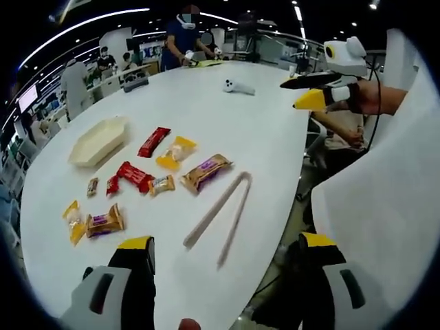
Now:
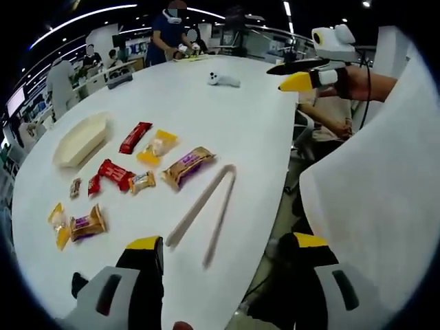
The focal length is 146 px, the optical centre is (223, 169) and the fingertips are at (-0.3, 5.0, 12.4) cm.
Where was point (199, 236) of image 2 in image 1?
[214, 238]
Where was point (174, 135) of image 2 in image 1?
[193, 142]
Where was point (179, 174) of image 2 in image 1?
[198, 179]
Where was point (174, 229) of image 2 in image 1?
[192, 231]
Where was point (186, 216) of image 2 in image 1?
[203, 219]
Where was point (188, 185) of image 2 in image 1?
[206, 190]
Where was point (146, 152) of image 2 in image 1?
[165, 157]
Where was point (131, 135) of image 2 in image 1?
[150, 140]
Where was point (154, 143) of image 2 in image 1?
[173, 148]
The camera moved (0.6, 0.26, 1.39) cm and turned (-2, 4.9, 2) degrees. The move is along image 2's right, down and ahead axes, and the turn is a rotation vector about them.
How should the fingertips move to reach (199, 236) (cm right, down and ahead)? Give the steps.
Same point in image 1: (214, 238)
Lens distortion: small
Corrected for the turn = (214, 238) rotated by (2, -4.9, -2) degrees = (204, 233)
Shift in x = 204 - 199 = 5 px, too small to triangulate
Depth ≈ 15.7 cm
Right of the camera ≈ -2.9 cm
Down from the camera ≈ 8.0 cm
Offset = (right, down, depth) - fingertips = (-2.9, 8.0, 15.7) - (-0.3, 5.0, 12.4) = (-2.6, 3.0, 3.3) cm
Between the fingers? no
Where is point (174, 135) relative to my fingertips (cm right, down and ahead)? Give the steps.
Same point in image 1: (193, 142)
Lens distortion: small
Corrected for the turn = (193, 142) rotated by (2, -4.9, -2) degrees = (178, 137)
Shift in x = 178 - 174 = 4 px, too small to triangulate
Depth ≈ 25.1 cm
Right of the camera ≈ -8.9 cm
Down from the camera ≈ -6.1 cm
Offset = (right, down, depth) - fingertips = (-8.9, -6.1, 25.1) - (-0.3, 5.0, 12.4) = (-8.6, -11.1, 12.7) cm
Between the fingers? no
